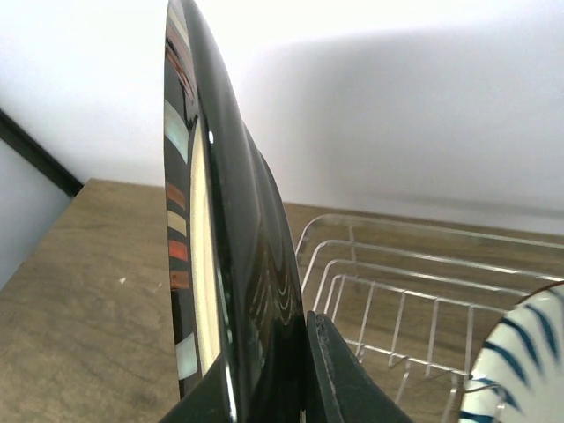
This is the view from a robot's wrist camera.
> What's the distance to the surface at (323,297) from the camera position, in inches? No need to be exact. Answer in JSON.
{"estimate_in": 15}
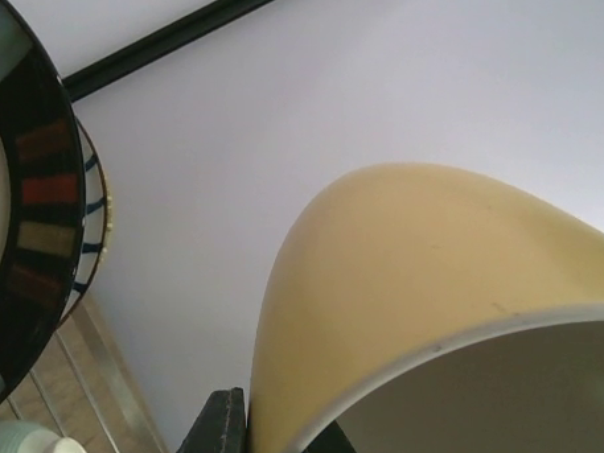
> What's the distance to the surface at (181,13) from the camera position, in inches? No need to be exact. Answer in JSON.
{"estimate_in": 29}
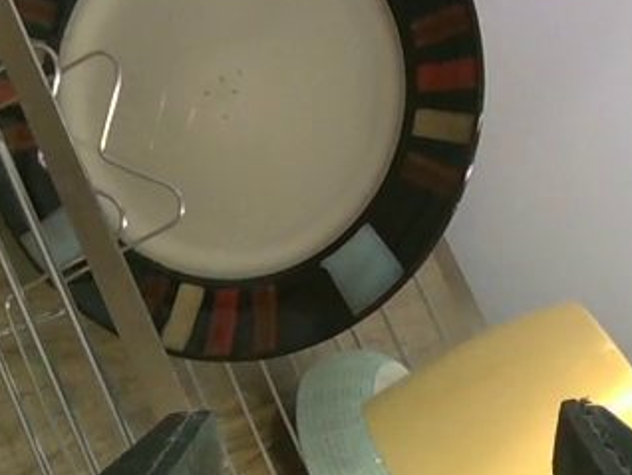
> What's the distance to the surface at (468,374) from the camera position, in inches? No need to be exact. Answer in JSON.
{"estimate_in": 13}
